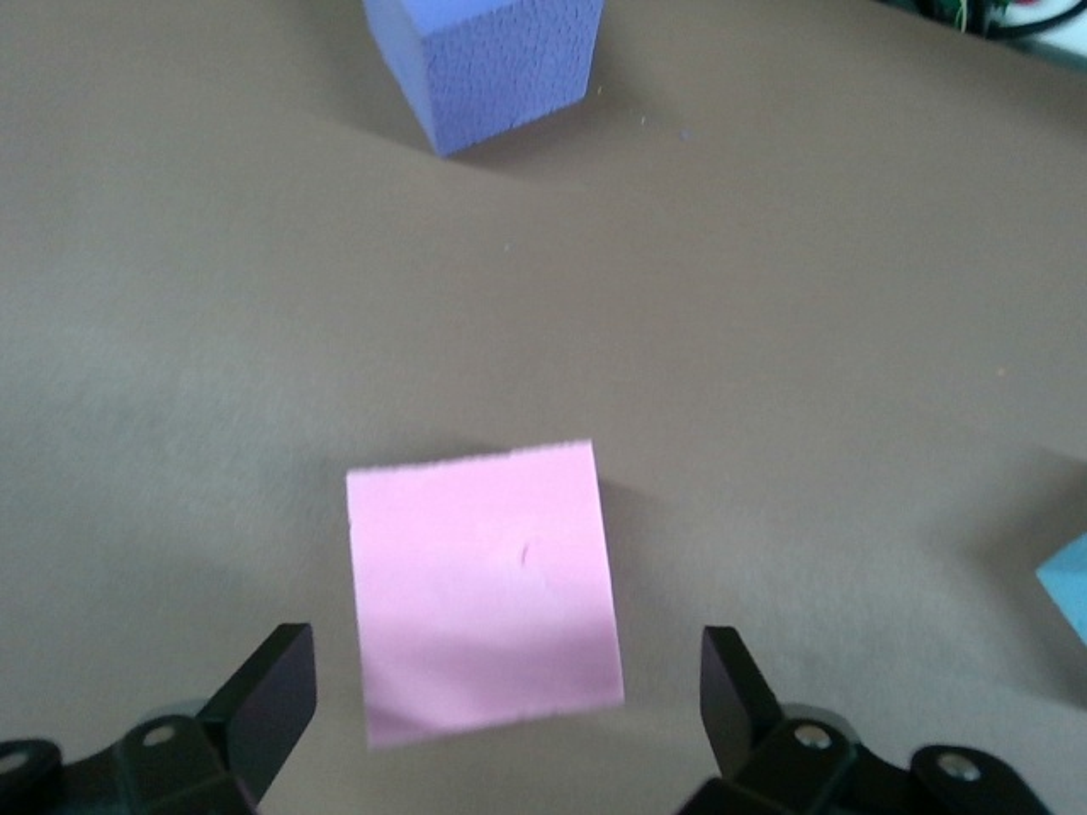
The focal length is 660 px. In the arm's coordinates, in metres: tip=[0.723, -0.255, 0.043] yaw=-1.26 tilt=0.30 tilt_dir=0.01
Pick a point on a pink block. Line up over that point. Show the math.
Pink block: pixel (484, 603)
Going straight down, the gripper lands at: (507, 663)
Offset right in the picture: about -0.006 m
Offset up in the picture: about 0.015 m
Picture right, in the arm's axes = (cos(yaw), sin(yaw)) = (cos(-1.26), sin(-1.26)) = (0.306, -0.952)
Picture up, in the arm's axes = (-sin(yaw), cos(yaw)) = (0.952, 0.306)
Move = offset right * picture right + offset up * picture up = -0.006 * (0.306, -0.952) + 0.015 * (0.952, 0.306) = (0.012, 0.010) m
New position = tip + move = (0.723, -0.255) + (0.012, 0.010) = (0.735, -0.245) m
Length of the move = sqrt(0.012^2 + 0.010^2) = 0.016 m
Lined up already (within 0.02 m)? 0.016 < 0.02, so yes
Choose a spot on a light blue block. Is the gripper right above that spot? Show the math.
Light blue block: pixel (481, 67)
Going straight down, the gripper lands at: (507, 663)
Offset right in the picture: about -0.007 m
Offset up in the picture: about 0.174 m
Picture right, in the arm's axes = (cos(yaw), sin(yaw)) = (cos(-1.26), sin(-1.26)) = (0.306, -0.952)
Picture up, in the arm's axes = (-sin(yaw), cos(yaw)) = (0.952, 0.306)
Move = offset right * picture right + offset up * picture up = -0.007 * (0.306, -0.952) + 0.174 * (0.952, 0.306) = (0.164, 0.060) m
New position = tip + move = (0.723, -0.255) + (0.164, 0.060) = (0.887, -0.195) m
Length of the move = sqrt(0.164^2 + 0.060^2) = 0.175 m
Lined up (within 0.02 m)? 0.175 >= 0.02, so no
